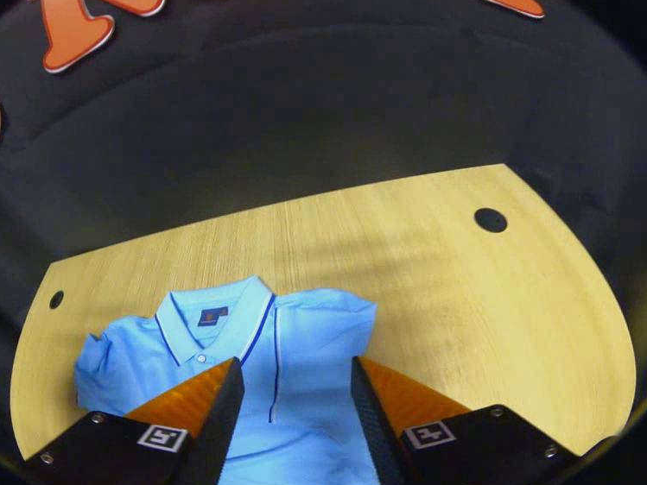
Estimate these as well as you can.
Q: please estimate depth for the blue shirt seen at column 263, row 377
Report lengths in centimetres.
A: 24.5 centimeters.
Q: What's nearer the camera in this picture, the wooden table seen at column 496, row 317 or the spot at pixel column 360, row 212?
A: The wooden table seen at column 496, row 317.
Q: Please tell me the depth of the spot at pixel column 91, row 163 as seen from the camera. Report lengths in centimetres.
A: 27.7 centimeters.
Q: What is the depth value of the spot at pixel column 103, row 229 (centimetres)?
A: 39.2 centimeters.
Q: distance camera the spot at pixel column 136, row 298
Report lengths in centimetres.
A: 34.0 centimeters.
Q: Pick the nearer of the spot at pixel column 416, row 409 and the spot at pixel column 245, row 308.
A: The spot at pixel column 416, row 409.
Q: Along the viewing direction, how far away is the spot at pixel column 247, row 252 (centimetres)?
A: 37.0 centimeters.
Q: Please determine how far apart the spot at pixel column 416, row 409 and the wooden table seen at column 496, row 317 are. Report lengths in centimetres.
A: 22.4 centimeters.
